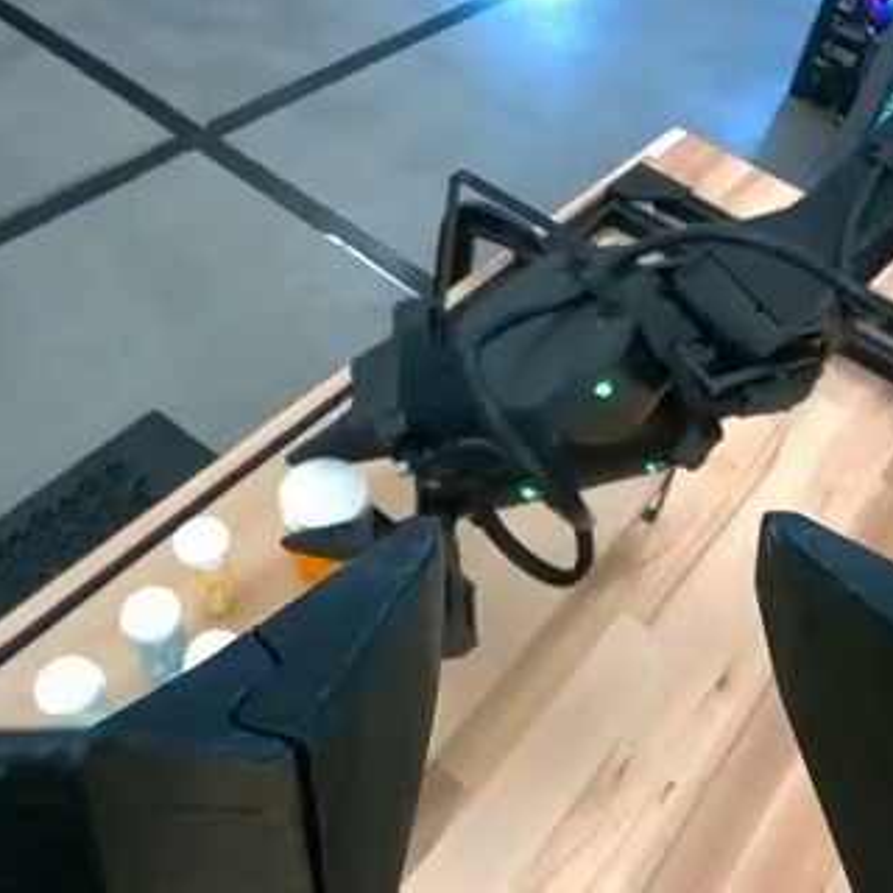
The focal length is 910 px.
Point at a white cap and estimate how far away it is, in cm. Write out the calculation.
Position in the image: (325, 492)
Edge pixels: (280, 493), (366, 493)
Size in the image = 366 - 280 = 86 px
True size: about 4.5 cm
Distance = focal length * true size / size in the image = 910 * 4.5 / 86 = 47.6 cm
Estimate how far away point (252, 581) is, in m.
0.51
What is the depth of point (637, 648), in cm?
55.9
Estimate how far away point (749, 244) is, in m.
0.38
